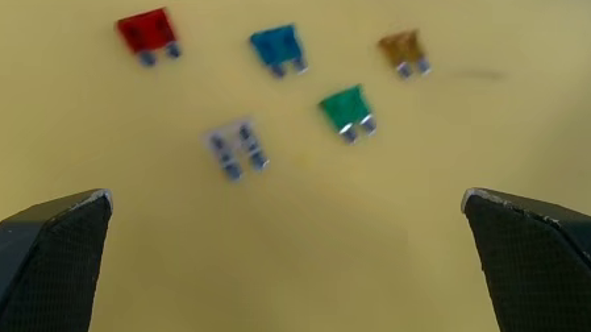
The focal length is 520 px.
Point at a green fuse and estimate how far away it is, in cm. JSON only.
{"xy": [346, 108], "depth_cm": 19.1}
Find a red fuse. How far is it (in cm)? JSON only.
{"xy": [148, 32], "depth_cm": 18.0}
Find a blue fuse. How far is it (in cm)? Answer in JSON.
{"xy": [275, 45], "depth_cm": 19.5}
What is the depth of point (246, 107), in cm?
18.2
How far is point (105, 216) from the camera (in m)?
0.102
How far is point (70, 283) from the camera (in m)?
0.081
